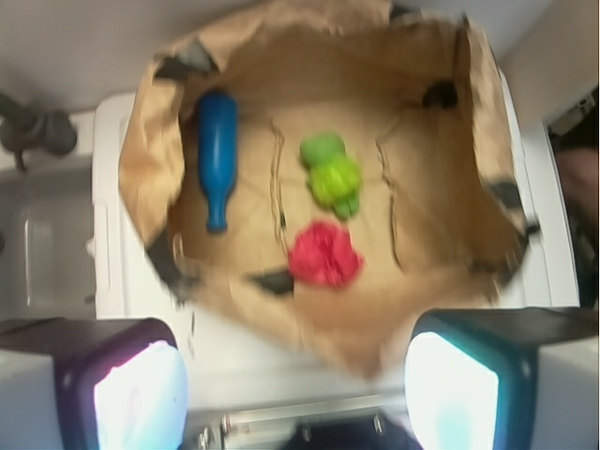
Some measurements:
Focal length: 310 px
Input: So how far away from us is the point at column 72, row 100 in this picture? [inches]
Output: 11.5 inches
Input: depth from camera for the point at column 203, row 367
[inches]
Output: 10.5 inches
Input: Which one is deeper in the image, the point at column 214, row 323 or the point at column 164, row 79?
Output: The point at column 214, row 323
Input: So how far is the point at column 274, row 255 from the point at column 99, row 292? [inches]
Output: 6.4 inches
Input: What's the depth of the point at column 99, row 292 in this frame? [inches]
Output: 10.7 inches
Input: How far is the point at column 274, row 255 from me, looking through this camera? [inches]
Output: 10.7 inches
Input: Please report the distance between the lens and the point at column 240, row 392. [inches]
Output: 10.4 inches
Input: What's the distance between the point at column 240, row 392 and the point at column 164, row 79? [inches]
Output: 9.7 inches
